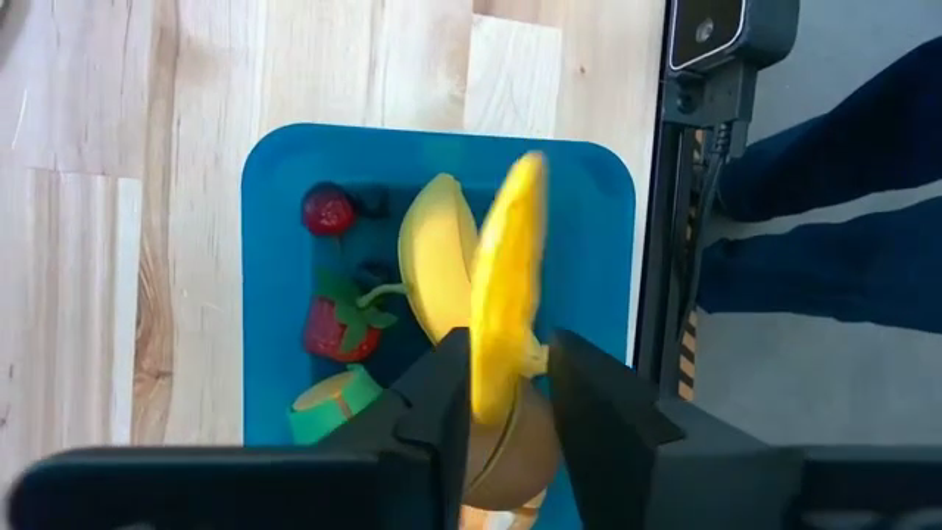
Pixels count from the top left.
How wide is the red ball at [330, 211], for grasping purposes, in centimetres? 2
Could you tell me how far apart the yellow banana at [431, 265] and the strawberry at [339, 327] really are, in centimetres? 4
If I'm looking through this camera, how far away is the teal tupperware at [589, 206], in centimetres? 18
